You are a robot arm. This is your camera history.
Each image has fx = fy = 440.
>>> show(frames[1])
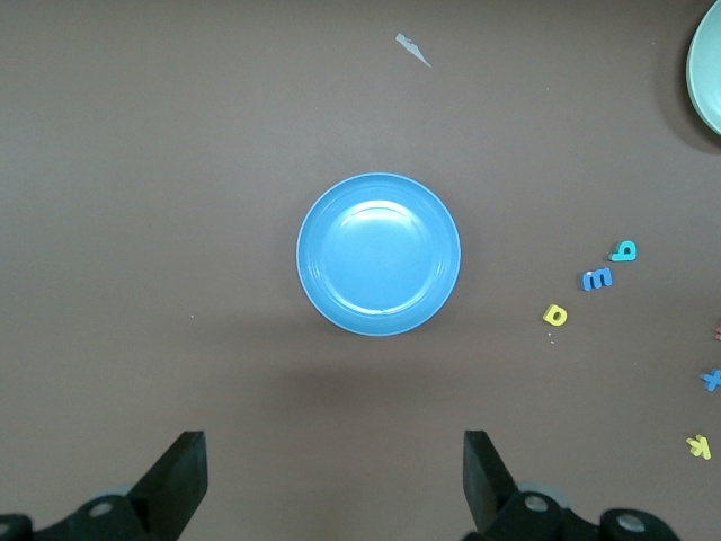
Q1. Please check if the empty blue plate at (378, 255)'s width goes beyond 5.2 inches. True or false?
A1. True.

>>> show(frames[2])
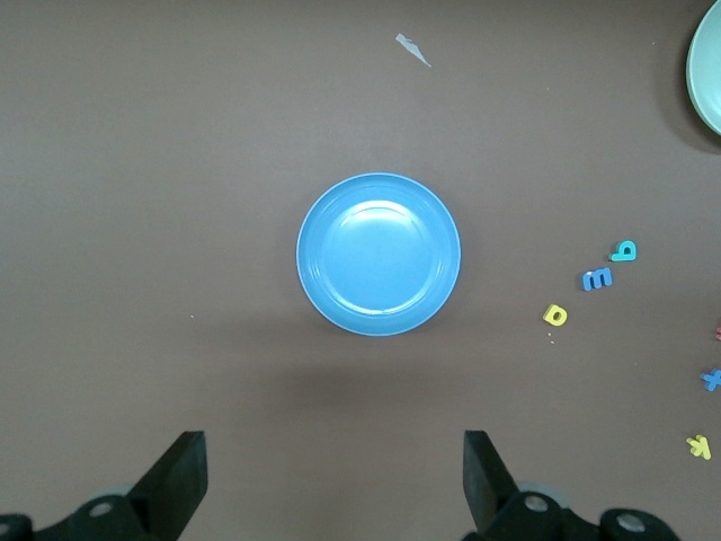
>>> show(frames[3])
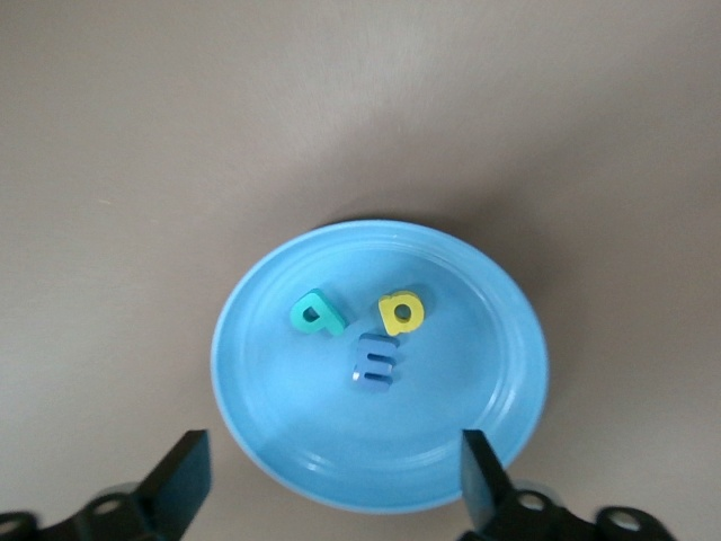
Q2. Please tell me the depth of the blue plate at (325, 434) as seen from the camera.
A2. 11.4 inches, roughly.

